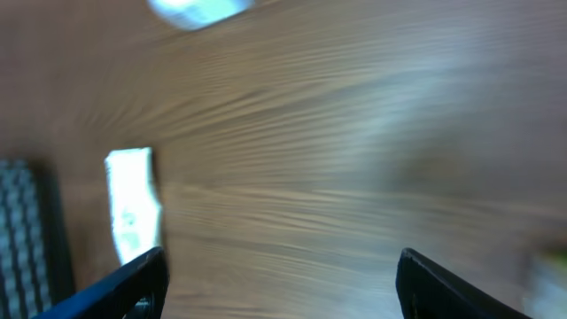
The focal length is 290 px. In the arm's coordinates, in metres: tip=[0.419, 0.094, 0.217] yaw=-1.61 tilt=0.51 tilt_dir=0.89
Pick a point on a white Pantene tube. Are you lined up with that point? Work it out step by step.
White Pantene tube: at (135, 204)
Going straight down, the gripper lands at: (370, 166)
Error right in the picture ≈ -0.318 m
Error up in the picture ≈ -0.075 m
Picture right, in the arm's axes = (cos(yaw), sin(yaw)) = (cos(-1.61), sin(-1.61)) = (-0.039, -0.999)
Picture up, in the arm's axes = (-sin(yaw), cos(yaw)) = (0.999, -0.039)
Move = error right · picture right + error up · picture up = -0.318 · (-0.039, -0.999) + (-0.075) · (0.999, -0.039) = (-0.063, 0.321) m
Goal = tip + move = (0.419, 0.094) + (-0.063, 0.321) = (0.356, 0.415) m
Distance to move = √((-0.063)² + 0.321²) = 0.327 m
Lined up (within 0.02 m)? 0.327 ≥ 0.02, so no
